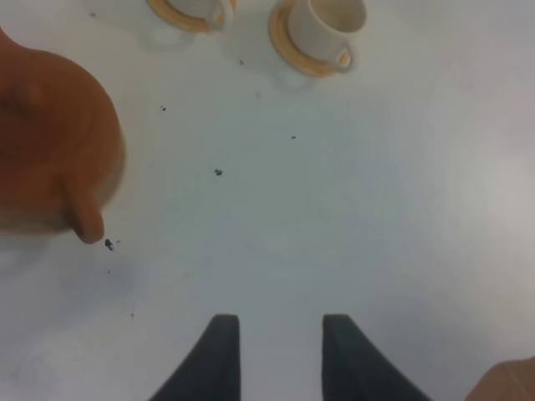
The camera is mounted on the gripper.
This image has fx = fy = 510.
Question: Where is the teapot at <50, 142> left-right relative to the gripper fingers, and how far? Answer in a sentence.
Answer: The side-to-side move that centers the gripper on the teapot at <50, 142> is 10.9 centimeters to the left.

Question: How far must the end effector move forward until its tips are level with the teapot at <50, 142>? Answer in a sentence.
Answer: The fingertips would come level with the teapot at <50, 142> after a forward move of 13.7 centimeters.

